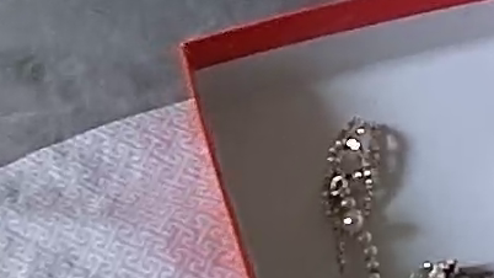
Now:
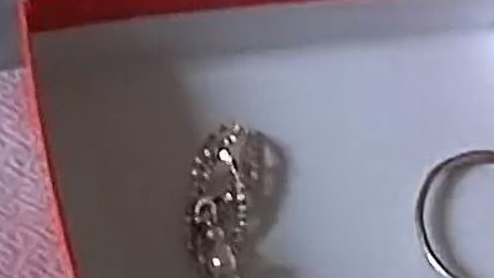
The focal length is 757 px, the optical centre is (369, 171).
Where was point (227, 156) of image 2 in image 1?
[355, 144]
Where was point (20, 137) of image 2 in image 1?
[194, 150]
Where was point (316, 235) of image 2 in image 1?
[430, 197]
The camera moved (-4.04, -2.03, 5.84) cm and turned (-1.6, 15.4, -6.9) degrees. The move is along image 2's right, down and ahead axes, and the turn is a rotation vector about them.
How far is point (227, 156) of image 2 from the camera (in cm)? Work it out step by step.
In image 1: (355, 144)
Lens distortion: small
Without the rotation = (355, 144) rotated by (1.6, -15.4, 6.9) degrees = (151, 107)
Parallax in x = 151 - 227 = -76 px
Pixels from centre = 151 - 369 = -218 px
Depth = (focal length * move right - pixels from centre * move ahead) / parallax = (757 * (-4.04) - (-218) * 5.84) / (-76) = (-3058.28 - (-1273.12)) / (-76) = -1785.16 / (-76) = 23.5 cm
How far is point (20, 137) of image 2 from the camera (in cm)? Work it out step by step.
In image 1: (194, 150)
Lens distortion: too large to triangulate
Depth ≈ 22.9 cm
